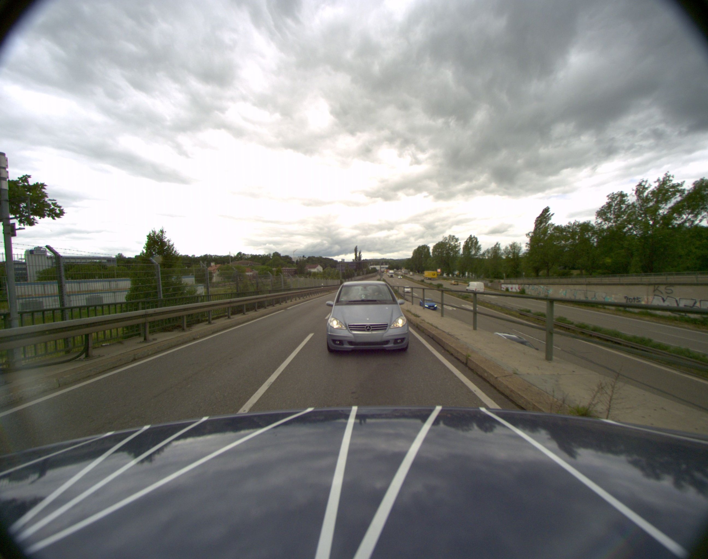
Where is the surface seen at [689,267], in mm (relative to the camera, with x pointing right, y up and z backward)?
(43882, 1980, -32619)

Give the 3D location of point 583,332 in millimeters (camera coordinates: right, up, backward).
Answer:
(20074, -4378, -21901)

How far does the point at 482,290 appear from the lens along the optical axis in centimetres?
5414

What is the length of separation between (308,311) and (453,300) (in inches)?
1447

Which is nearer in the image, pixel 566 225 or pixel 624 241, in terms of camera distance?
pixel 624 241

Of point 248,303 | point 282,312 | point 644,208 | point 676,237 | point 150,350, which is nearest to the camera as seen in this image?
point 150,350

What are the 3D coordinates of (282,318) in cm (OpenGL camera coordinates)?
(-349, -172, -1196)

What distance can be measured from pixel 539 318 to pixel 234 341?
102 ft

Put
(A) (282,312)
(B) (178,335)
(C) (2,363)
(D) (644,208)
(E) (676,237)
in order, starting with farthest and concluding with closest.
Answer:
(D) (644,208), (E) (676,237), (A) (282,312), (B) (178,335), (C) (2,363)

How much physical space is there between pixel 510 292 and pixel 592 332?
36.7m

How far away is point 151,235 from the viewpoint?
10.8m

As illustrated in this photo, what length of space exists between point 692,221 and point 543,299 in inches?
924

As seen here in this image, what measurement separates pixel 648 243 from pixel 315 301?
177 ft

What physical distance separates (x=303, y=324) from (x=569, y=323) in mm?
26199

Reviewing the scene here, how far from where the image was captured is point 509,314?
3195 cm

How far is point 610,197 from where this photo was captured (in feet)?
150

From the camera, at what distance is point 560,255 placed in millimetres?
48366

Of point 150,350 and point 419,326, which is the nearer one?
point 150,350

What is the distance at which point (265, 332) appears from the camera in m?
8.63

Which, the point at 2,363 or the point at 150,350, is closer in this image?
the point at 2,363

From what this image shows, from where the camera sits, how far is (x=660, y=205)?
3826 cm

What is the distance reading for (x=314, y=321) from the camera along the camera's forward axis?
10.9 metres

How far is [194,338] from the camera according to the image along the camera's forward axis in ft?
23.7
